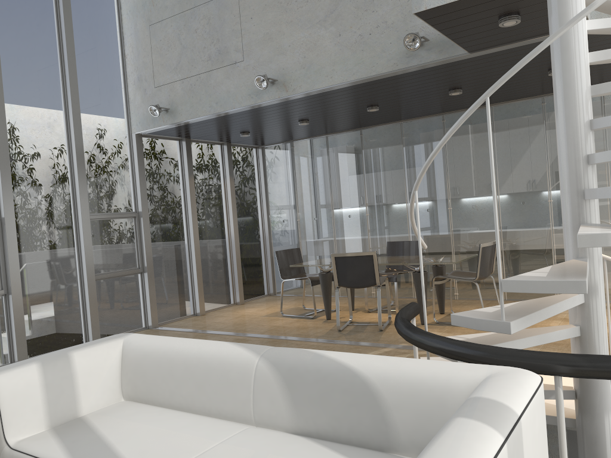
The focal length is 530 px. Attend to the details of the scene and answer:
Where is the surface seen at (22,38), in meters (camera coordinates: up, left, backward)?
(2.20, 3.27, -6.10)

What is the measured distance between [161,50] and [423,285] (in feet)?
17.1

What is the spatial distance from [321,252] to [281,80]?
12.4 ft

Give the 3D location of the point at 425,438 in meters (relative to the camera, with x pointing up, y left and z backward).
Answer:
(-0.83, -0.47, -2.08)

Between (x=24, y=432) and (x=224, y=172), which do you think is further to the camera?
(x=224, y=172)

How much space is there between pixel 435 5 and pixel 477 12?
37 cm

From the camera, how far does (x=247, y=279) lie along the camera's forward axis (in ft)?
30.0

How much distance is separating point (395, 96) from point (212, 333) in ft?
12.0

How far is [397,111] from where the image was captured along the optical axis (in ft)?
23.4

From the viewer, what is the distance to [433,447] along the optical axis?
4.85 ft

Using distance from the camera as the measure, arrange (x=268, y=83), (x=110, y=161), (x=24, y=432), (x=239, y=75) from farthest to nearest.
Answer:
(x=110, y=161)
(x=239, y=75)
(x=268, y=83)
(x=24, y=432)

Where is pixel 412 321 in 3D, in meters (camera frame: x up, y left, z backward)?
(-0.65, -0.76, -3.75)

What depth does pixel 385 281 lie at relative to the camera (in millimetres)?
6562

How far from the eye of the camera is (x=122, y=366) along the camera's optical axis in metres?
3.17

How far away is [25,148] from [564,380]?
5924 mm

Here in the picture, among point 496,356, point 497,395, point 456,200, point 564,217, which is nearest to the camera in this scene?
point 497,395

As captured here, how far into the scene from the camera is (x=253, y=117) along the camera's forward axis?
6.76 m

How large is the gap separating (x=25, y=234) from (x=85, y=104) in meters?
1.83

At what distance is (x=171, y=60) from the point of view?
22.1 feet

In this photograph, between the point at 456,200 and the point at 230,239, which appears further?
the point at 230,239

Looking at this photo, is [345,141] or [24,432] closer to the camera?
[24,432]

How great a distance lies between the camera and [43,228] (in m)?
6.19

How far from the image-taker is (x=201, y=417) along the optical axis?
8.95 ft
